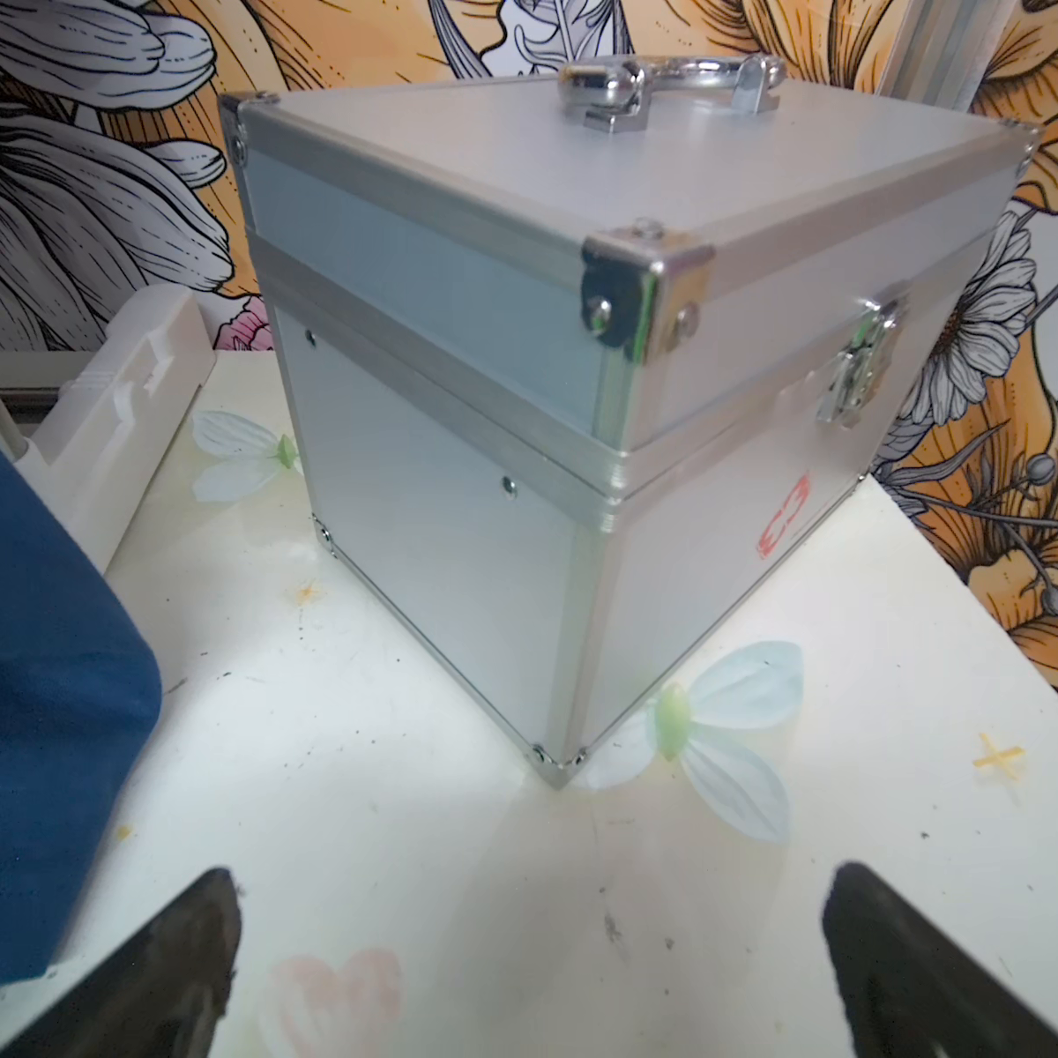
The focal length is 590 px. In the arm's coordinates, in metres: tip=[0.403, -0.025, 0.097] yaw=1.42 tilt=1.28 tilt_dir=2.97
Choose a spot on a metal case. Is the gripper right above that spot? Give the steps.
Metal case: pixel (480, 366)
Going straight down, the gripper lands at: (519, 1024)
Gap right in the image ≈ -0.015 m
Gap up in the image ≈ 0.090 m
Image right, in the arm's axes = (cos(yaw), sin(yaw)) = (cos(1.42), sin(1.42)) = (0.150, 0.989)
Image up, in the arm's axes = (-sin(yaw), cos(yaw)) = (-0.989, 0.150)
Move = gap right * image right + gap up * image up = -0.015 * (0.150, 0.989) + 0.090 * (-0.989, 0.150) = (-0.091, -0.001) m
New position = tip + move = (0.403, -0.025) + (-0.091, -0.001) = (0.312, -0.026) m
Length of the move = sqrt((-0.091)^2 + (-0.001)^2) = 0.091 m
Lined up (within 0.02 m)? 0.091 >= 0.02, so no
